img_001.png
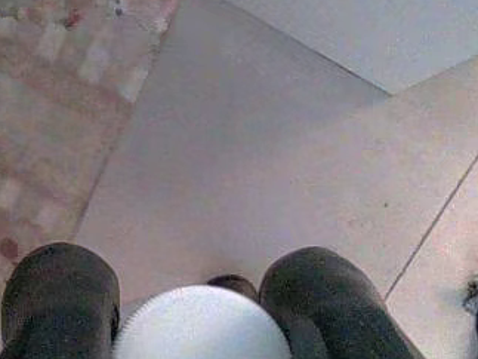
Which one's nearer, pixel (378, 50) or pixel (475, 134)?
pixel (378, 50)

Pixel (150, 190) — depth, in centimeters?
63.2

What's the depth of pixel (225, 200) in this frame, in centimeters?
63.4

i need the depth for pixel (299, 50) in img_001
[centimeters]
63.1

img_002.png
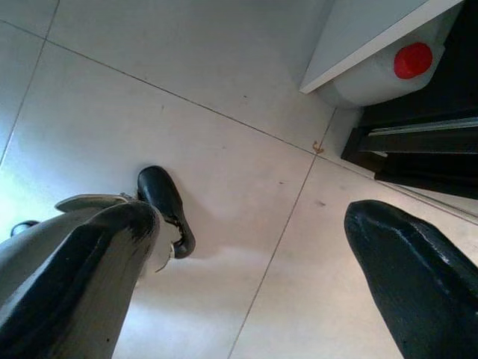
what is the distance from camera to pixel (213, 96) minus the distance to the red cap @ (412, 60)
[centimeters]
21.4

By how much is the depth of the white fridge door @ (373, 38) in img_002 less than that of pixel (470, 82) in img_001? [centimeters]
29.9

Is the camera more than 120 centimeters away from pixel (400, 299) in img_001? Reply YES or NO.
NO.

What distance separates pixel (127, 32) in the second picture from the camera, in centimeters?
57.2

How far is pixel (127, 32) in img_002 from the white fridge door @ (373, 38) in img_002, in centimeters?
44.8

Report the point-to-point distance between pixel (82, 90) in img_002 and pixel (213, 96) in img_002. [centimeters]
25.3

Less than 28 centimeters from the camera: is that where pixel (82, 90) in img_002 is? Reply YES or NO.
NO.

